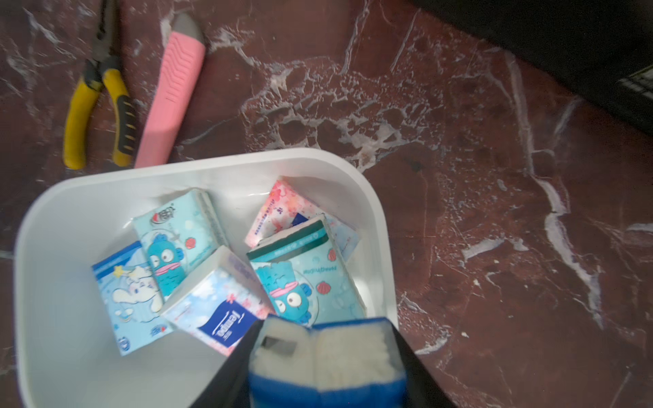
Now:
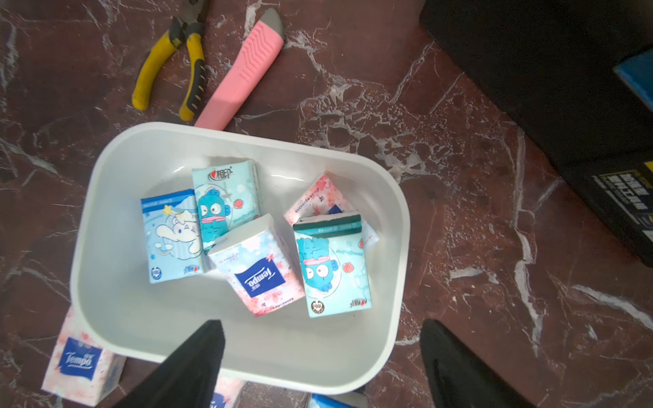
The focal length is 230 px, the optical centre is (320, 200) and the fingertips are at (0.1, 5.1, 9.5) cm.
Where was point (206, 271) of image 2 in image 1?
[177, 327]
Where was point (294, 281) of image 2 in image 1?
[270, 317]
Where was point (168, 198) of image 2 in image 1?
[117, 257]
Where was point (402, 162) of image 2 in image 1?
[372, 138]
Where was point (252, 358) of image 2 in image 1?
out of view
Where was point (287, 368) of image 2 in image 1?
out of view
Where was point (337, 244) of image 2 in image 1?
[301, 264]
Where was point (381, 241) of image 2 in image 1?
[363, 240]
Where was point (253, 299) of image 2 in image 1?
[229, 348]
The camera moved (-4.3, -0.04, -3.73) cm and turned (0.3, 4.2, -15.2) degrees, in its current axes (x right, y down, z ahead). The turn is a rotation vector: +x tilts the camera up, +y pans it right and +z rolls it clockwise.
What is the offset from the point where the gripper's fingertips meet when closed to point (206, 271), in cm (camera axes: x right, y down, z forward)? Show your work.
Same point in image 1: (177, 327)
Lens distortion: small
Corrected for the turn = (177, 327) rotated by (-0.3, -4.2, 15.2) degrees = (121, 289)
Parallax in x = 121 - 206 = -85 px
Pixels from centre = 121 - 320 = -199 px
Depth = (focal length * move right - pixels from centre * move ahead) / parallax = (230 * (-4.3) - (-199) * (-3.73)) / (-85) = (-989 - 742.27) / (-85) = -1731.27 / (-85) = 20.4 cm
Right of the camera ~ -10.1 cm
Down from the camera ~ 5.8 cm
From the fingertips = (right, down, depth) - fingertips = (-10.1, 5.8, 20.4) - (0.1, 5.1, 9.5) = (-10.2, 0.7, 10.9) cm
Between the fingers? no
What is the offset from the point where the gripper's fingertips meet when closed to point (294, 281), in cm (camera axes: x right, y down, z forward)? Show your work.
Same point in image 1: (270, 317)
Lens distortion: small
Corrected for the turn = (270, 317) rotated by (-0.3, -4.2, 15.2) degrees = (222, 301)
Parallax in x = 222 - 294 = -72 px
Pixels from centre = 222 - 320 = -98 px
Depth = (focal length * move right - pixels from centre * move ahead) / parallax = (230 * (-4.3) - (-98) * (-3.73)) / (-72) = (-989 - 365.54) / (-72) = -1354.54 / (-72) = 18.8 cm
Right of the camera ~ -2.2 cm
Down from the camera ~ 6.2 cm
From the fingertips = (right, down, depth) - fingertips = (-2.2, 6.2, 18.8) - (0.1, 5.1, 9.5) = (-2.3, 1.1, 9.3) cm
Between the fingers? no
